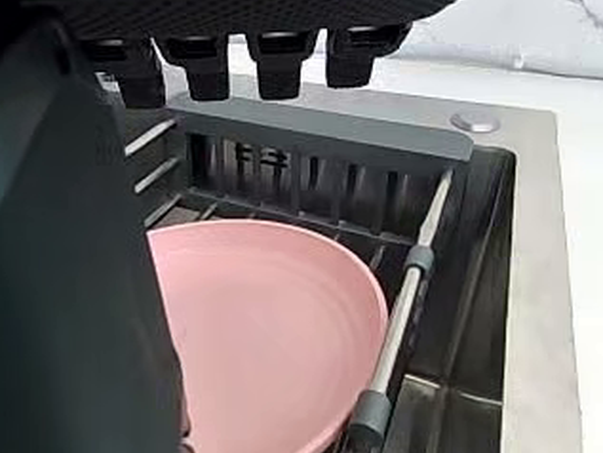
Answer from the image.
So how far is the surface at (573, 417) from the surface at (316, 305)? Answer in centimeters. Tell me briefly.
Roughly 12.1 cm.
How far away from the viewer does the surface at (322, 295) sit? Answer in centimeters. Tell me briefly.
Maybe 29.5 cm.
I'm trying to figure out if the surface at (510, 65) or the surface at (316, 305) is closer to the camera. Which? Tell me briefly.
The surface at (316, 305) is nearer the lens.
